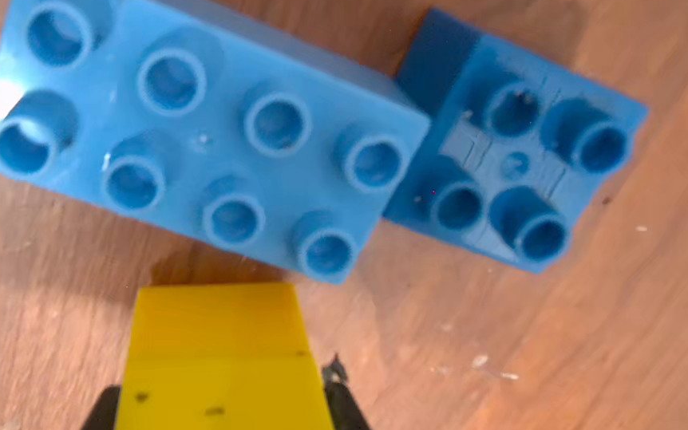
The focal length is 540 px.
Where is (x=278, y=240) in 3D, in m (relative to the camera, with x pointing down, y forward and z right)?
(0.003, 0.087, -0.011)

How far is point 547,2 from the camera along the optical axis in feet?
0.335

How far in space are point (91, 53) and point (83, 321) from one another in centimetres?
6.6

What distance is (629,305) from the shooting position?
0.144 m

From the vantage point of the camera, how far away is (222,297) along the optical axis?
104 millimetres

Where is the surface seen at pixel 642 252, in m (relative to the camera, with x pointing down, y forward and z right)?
(0.006, 0.137, 0.064)

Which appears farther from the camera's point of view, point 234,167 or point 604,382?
point 604,382

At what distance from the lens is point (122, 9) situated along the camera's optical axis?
0.212 feet

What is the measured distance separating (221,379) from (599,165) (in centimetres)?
6.7

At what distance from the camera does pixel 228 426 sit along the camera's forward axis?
8.1 cm

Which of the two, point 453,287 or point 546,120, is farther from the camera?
point 453,287

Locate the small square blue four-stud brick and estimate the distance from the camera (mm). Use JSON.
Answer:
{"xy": [519, 141], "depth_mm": 88}

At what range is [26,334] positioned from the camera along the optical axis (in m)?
0.110

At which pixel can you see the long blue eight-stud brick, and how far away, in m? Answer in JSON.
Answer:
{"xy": [195, 115], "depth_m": 0.073}

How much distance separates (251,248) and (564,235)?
0.050 metres

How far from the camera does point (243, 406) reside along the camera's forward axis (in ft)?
0.276

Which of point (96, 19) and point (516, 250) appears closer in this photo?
point (96, 19)

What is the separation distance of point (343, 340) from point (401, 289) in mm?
17

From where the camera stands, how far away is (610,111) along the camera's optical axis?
3.54 inches
